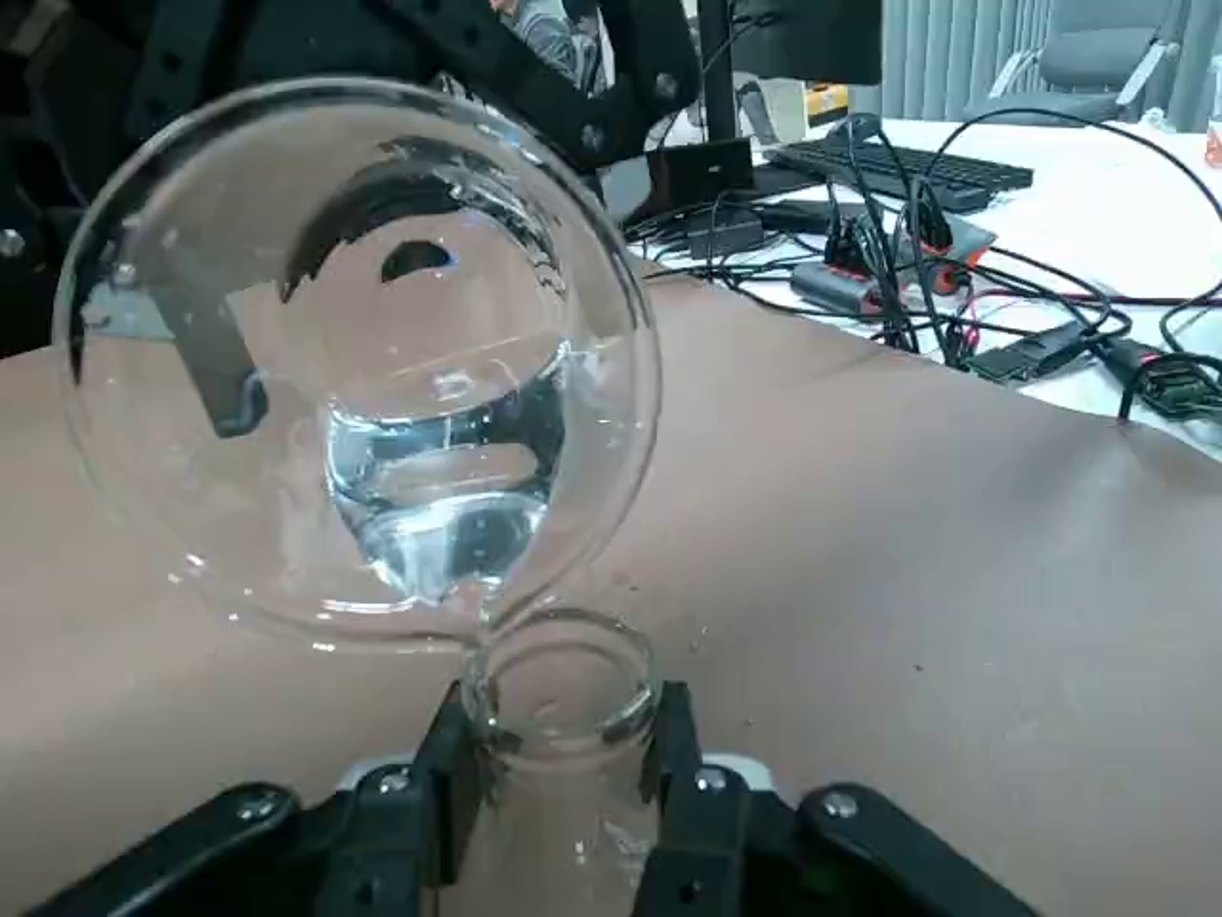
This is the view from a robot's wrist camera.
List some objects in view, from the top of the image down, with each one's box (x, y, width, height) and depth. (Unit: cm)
1. black monitor: [697, 0, 187, 197]; 91.2 cm
2. black keyboard: [764, 136, 269, 76]; 83.3 cm
3. black power adapter: [687, 204, 77, 56]; 83.6 cm

